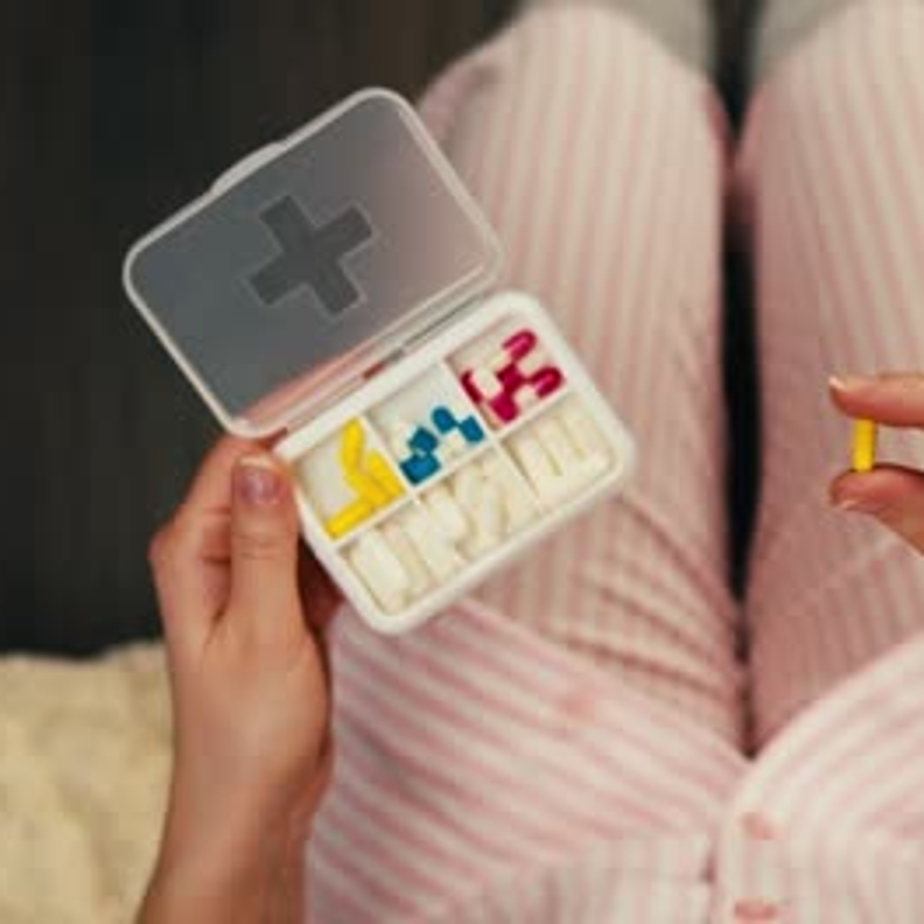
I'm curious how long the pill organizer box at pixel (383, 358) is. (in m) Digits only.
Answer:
0.130
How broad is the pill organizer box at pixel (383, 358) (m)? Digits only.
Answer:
0.081
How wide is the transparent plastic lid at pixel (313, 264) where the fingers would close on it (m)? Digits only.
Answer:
0.090
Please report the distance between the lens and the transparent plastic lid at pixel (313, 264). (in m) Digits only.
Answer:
0.661
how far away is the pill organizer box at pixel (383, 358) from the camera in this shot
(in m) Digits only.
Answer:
0.664
